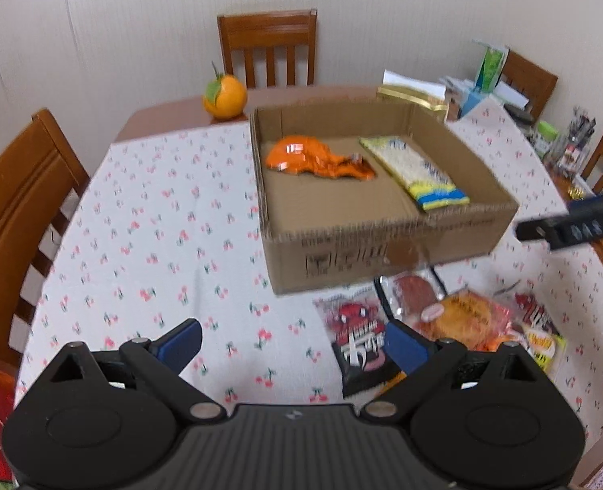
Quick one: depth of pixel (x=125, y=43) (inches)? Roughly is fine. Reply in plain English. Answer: Somewhere near 35 inches.
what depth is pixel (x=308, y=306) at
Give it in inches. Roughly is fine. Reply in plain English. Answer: It's 10 inches away.
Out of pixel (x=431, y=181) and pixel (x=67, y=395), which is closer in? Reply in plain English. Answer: Pixel (x=67, y=395), it seems.
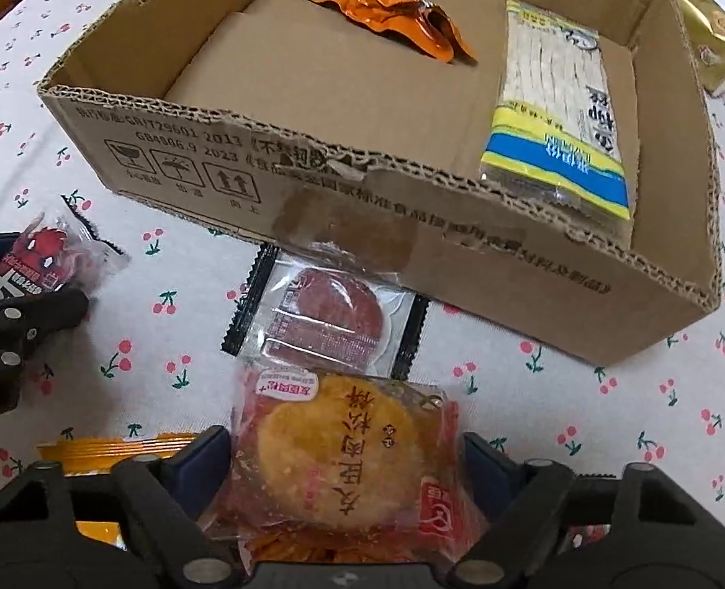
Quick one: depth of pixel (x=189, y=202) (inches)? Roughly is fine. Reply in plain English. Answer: Somewhere near 7 inches.
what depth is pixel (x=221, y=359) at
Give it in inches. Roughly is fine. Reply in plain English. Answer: It's 7 inches away.
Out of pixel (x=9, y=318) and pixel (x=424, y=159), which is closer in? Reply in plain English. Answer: Pixel (x=9, y=318), it seems.
